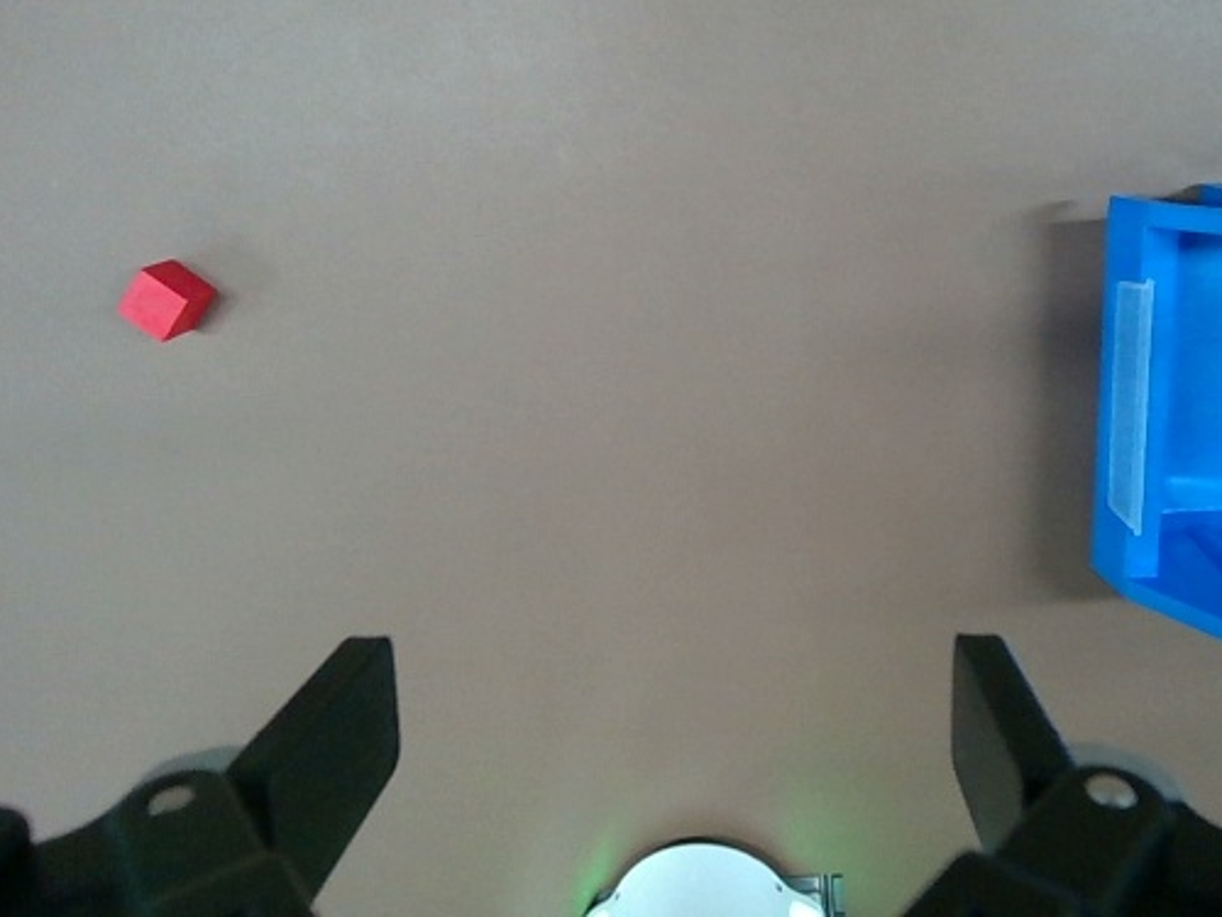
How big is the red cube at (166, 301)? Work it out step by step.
True span: about 5.0 cm
Endpoints: (145, 334), (190, 267)
Span in the image = sqrt((190 - 145)^2 + (334 - 267)^2) = 81 px
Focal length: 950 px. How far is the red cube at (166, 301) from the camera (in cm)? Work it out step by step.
Distance = focal length * true span / span in the image = 950 * 5.0 / 81 = 58.6 cm
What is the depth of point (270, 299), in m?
0.608
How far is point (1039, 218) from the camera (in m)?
0.578
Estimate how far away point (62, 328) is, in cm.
61.4
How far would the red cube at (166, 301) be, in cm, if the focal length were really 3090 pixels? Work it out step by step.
Distance = focal length * true span / span in the image = 3090 * 5.0 / 81 = 190.7 cm
